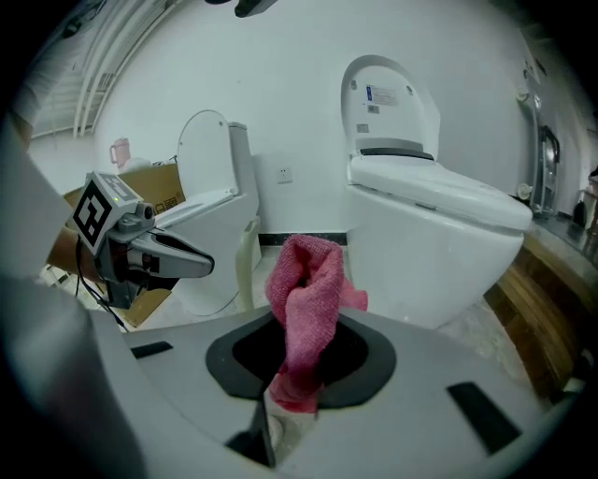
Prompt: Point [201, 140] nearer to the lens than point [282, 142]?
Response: yes

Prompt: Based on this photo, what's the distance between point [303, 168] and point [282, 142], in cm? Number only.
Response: 18.1

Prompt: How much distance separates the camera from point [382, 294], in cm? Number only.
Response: 32.2

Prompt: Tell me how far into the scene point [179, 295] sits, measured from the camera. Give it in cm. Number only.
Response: 43.1

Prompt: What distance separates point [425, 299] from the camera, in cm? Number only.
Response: 21.3

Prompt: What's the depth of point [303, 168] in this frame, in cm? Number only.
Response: 71.6

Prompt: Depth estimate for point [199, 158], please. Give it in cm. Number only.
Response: 51.9

